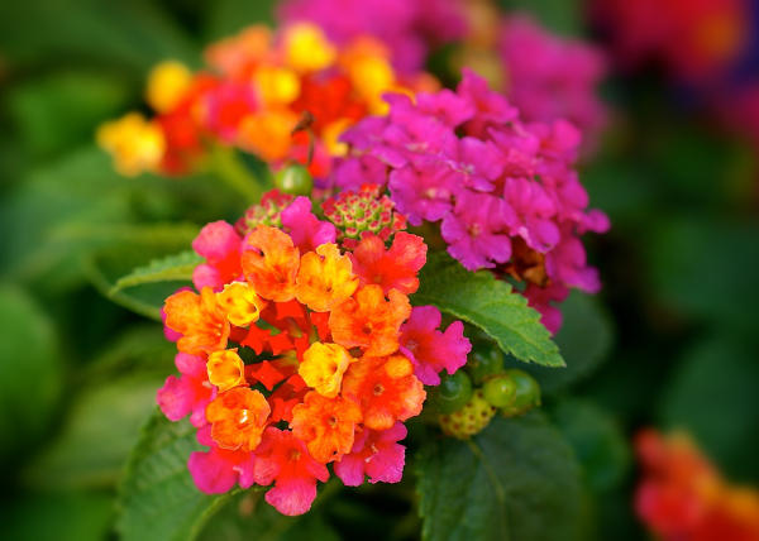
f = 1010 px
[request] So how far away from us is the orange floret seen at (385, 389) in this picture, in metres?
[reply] Around 0.094 m
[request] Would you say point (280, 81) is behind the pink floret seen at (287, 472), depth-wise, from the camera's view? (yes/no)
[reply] Yes
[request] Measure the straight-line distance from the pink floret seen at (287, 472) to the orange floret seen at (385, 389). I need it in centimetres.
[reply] Around 1.2 cm
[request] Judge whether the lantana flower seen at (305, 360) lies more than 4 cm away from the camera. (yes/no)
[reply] Yes
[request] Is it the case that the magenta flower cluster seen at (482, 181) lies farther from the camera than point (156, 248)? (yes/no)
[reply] No
